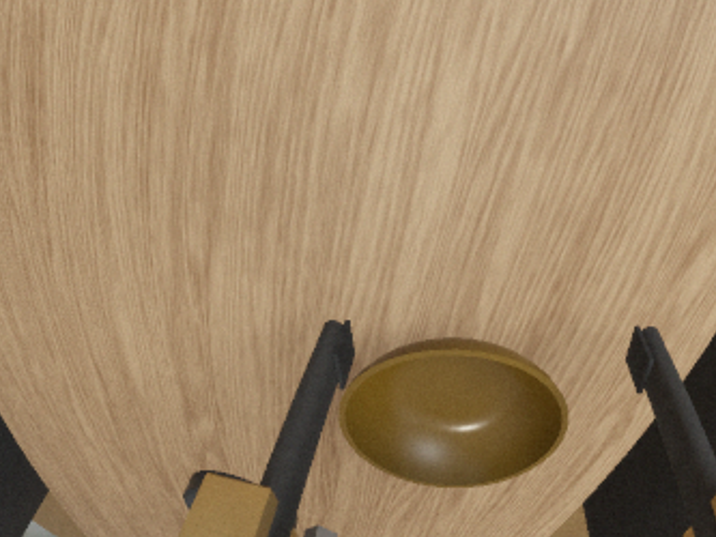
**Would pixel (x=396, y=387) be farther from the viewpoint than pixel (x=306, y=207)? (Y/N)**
Y

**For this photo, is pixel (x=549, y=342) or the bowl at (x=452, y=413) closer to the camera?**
pixel (x=549, y=342)

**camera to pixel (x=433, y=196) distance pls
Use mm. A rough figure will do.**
164

